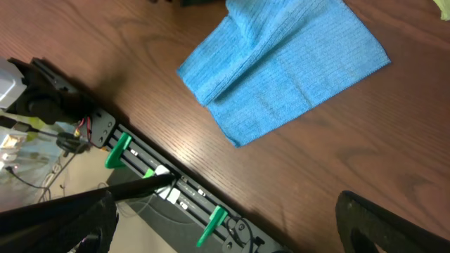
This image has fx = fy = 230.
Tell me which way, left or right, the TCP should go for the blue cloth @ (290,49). That's right.
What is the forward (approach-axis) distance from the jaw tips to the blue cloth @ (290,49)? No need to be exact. About 35 centimetres, forward only.
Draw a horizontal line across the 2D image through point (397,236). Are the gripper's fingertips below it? No.
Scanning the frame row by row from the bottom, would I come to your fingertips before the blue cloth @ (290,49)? Yes.
